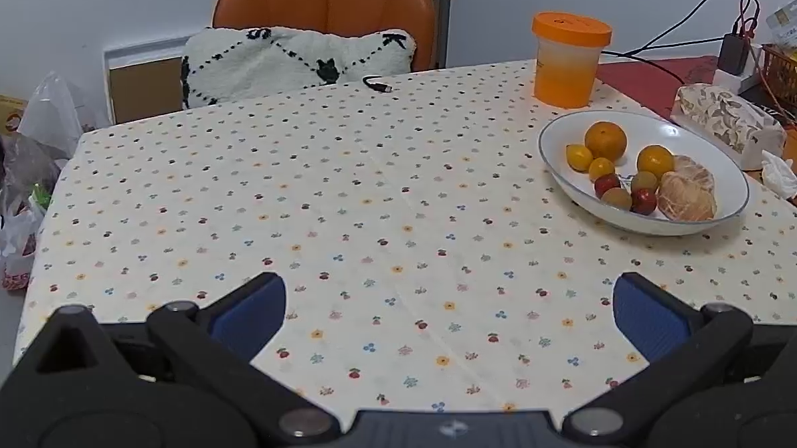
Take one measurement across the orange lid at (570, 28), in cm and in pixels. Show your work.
Real size ≈ 9.9 cm
Opposite edges: (532, 21), (611, 37)
Size in pixels = √((611 - 532)² + (37 - 21)²) = 81 px
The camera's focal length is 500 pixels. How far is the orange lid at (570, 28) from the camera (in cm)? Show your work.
Distance = focal length · real size / size in pixels = 500 · 9.9 / 81 = 61.1 cm
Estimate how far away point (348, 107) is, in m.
0.576
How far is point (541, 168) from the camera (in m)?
0.482
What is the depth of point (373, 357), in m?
0.276
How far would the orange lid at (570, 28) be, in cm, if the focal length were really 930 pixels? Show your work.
Distance = focal length · real size / size in pixels = 930 · 9.9 / 81 = 113.7 cm
